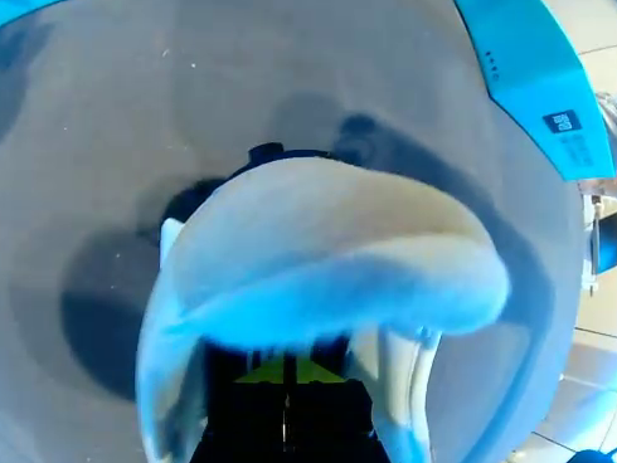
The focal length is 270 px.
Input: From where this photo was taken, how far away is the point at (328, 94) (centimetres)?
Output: Approx. 15.2 centimetres.
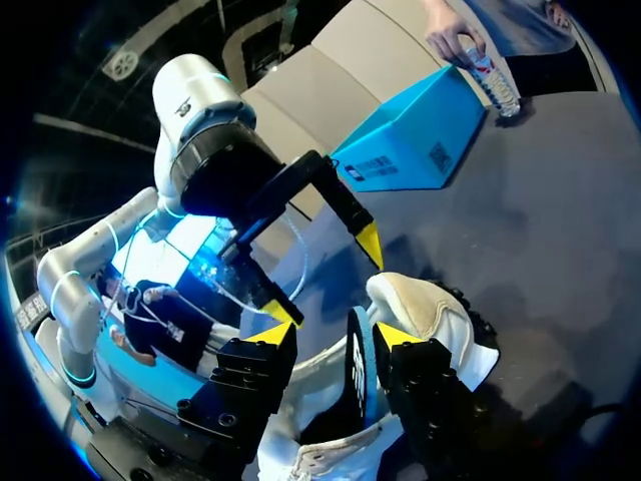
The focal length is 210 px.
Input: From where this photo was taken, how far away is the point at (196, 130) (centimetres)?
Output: Approx. 14.0 centimetres.
